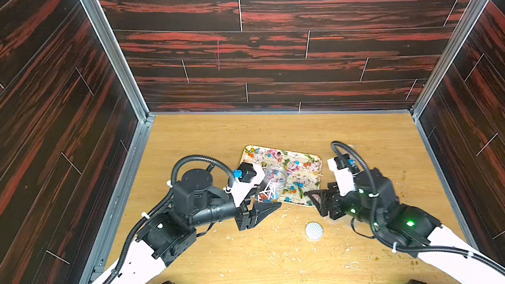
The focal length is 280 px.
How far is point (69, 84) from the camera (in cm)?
80.0
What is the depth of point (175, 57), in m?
1.03
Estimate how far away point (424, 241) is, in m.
0.50
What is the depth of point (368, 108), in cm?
123.3
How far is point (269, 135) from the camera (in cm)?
115.3
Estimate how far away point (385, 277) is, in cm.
81.8
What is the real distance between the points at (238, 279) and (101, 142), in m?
0.63
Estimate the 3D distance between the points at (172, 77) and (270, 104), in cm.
40.8
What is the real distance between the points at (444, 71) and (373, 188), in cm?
78.4
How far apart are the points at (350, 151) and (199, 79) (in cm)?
75.6
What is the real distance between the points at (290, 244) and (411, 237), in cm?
43.2
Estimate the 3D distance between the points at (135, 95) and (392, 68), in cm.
101.0
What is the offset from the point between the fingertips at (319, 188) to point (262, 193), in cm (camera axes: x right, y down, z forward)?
-14.9, -0.9, -12.0
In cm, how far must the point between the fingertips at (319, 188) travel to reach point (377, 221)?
21.5
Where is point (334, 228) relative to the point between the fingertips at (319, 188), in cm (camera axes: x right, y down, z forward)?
7.6, 15.3, 14.8
